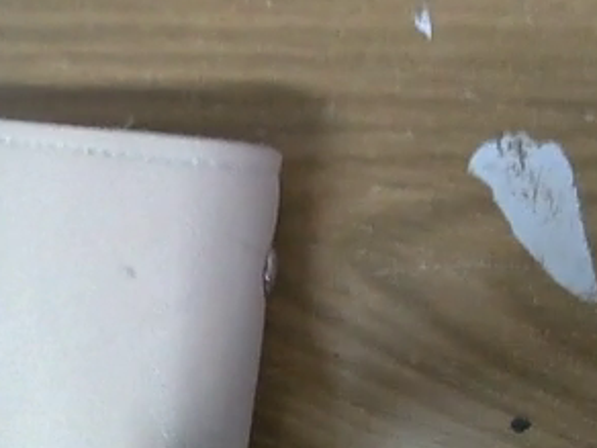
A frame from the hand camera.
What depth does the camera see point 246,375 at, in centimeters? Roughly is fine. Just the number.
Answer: 11
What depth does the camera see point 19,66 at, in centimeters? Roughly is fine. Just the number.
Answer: 14
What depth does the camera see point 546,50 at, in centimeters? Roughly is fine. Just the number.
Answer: 10
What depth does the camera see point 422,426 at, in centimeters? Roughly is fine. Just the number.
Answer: 10
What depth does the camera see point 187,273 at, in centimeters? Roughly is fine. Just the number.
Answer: 11
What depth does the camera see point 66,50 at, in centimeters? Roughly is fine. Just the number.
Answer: 13
